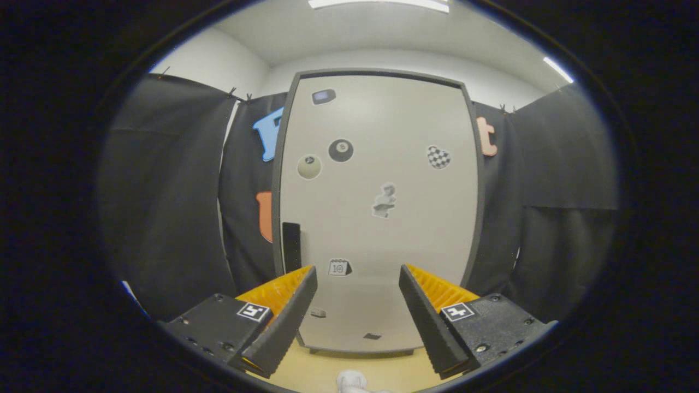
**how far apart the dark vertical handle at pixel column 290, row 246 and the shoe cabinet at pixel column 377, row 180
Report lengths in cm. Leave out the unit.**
19.2

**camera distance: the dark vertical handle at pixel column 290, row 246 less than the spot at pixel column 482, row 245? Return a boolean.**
True

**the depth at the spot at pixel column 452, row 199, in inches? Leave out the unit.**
11.0

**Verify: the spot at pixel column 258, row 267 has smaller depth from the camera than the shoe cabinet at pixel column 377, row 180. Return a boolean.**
False

